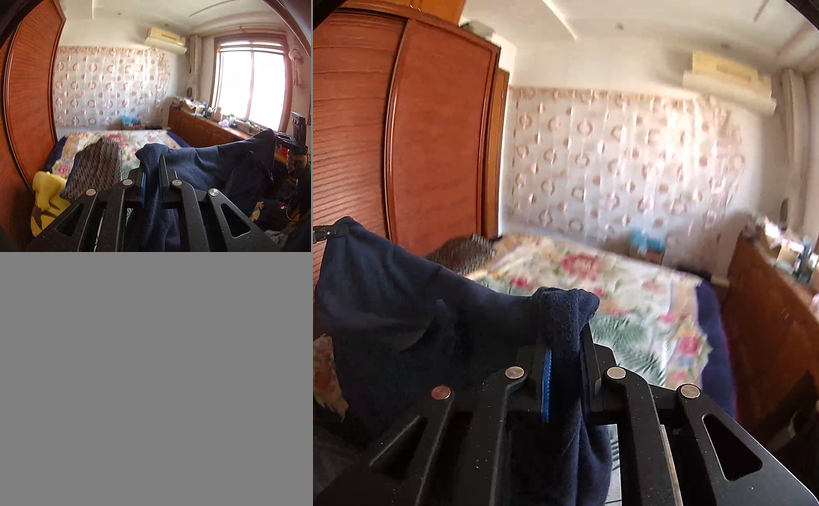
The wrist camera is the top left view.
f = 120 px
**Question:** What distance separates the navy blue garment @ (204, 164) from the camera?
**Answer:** approximately 0.14 m

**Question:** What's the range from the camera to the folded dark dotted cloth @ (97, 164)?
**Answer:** approximately 0.40 m

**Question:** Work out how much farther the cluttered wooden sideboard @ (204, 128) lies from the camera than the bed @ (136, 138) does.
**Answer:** approximately 0.25 m

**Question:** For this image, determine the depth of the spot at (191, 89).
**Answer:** approximately 2.31 m

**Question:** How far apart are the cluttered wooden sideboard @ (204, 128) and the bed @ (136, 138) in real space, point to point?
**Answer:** approximately 1.02 m

